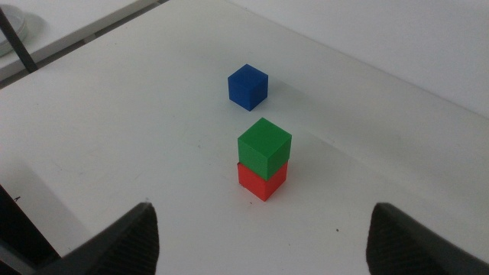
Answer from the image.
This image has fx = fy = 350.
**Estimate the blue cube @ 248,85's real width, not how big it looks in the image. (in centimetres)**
~7.7 centimetres.

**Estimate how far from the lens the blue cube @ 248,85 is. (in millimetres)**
~567 millimetres.

